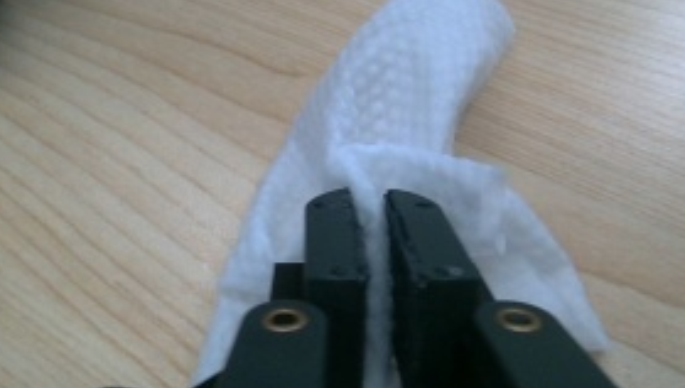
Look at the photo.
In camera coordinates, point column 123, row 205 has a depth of 12.9 centimeters.
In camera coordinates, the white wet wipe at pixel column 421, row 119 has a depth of 11.0 centimeters.
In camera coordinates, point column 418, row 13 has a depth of 13.0 centimeters.
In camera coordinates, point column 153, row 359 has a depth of 10.8 centimeters.
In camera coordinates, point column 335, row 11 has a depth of 16.5 centimeters.
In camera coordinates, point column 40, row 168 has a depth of 13.6 centimeters.
